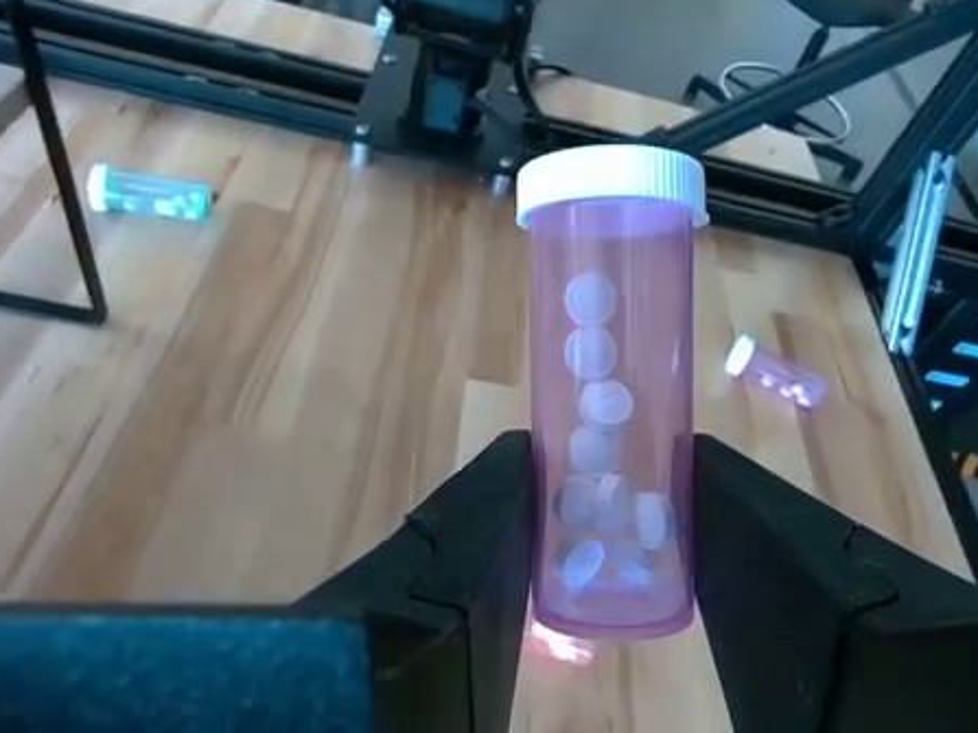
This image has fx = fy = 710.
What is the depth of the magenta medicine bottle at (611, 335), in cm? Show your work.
Real size ≈ 6.5 cm
Opposite edges: (611, 145), (611, 637)
Size in pixels = 637 − 145 = 492 px
Distance from the camera = focal length × real size / size in pixels = 710 × 6.5 / 492 = 9.4 cm
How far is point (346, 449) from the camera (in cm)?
37.2
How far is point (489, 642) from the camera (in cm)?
6.5
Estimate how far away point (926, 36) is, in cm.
46.8
